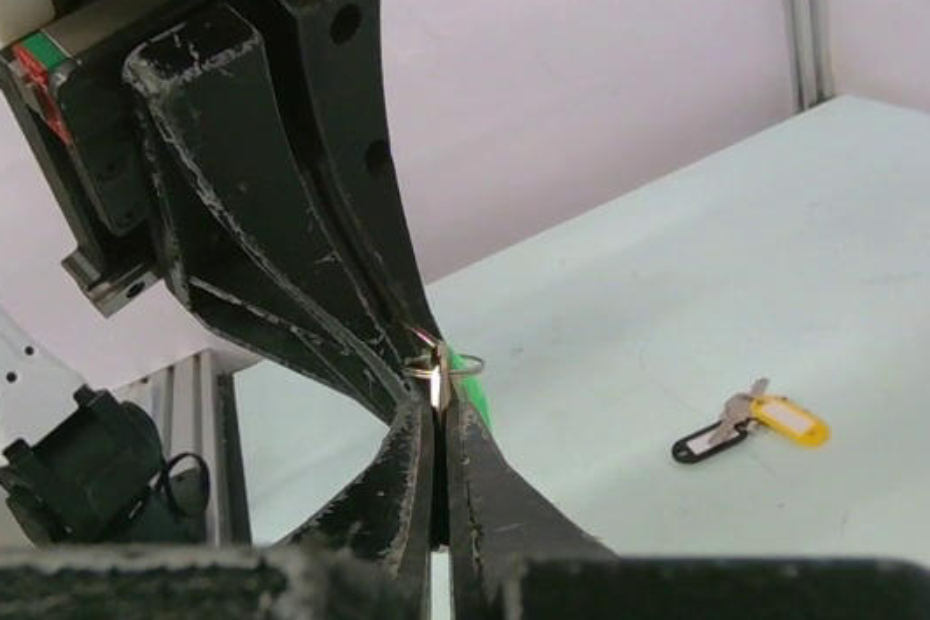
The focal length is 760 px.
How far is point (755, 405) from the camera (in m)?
0.47
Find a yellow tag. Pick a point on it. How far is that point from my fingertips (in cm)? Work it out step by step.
Where the fingertips would meet: pixel (443, 417), depth ~ 14.9 cm
Yellow tag: pixel (776, 414), depth ~ 45.7 cm
Forward = object depth - fingertip depth = 45.7 - 14.9 = 30.8 cm
Right of the fingertips ~ 20.2 cm
Down from the fingertips ~ 3.4 cm
Total distance = sqrt(forward**2 + right**2 + down**2) = sqrt(30.8**2 + 20.2**2 + 3.4**2) = 37.0 cm
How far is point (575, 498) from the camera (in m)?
0.47
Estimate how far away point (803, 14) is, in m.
0.80
